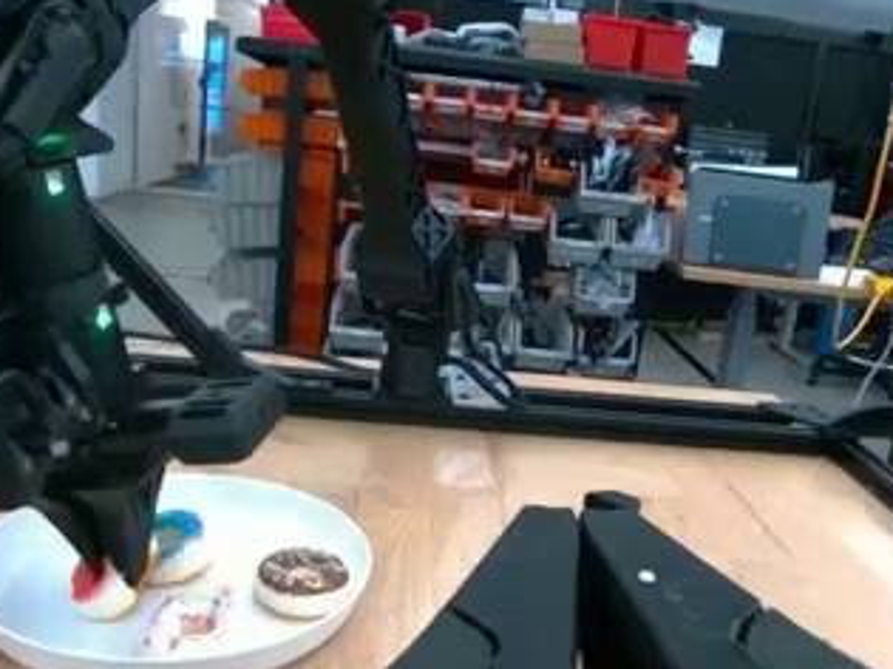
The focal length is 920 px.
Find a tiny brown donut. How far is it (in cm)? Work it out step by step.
Pixel: (304, 579)
Endpoints: (259, 582), (350, 582)
Apparent size = 350 - 259 = 91 px
Real size ≈ 4.4 cm
Depth = focal length · real size / apparent size = 920 · 4.4 / 91 = 44.5 cm
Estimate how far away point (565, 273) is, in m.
2.450
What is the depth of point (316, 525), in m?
0.514
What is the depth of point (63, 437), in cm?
35.4
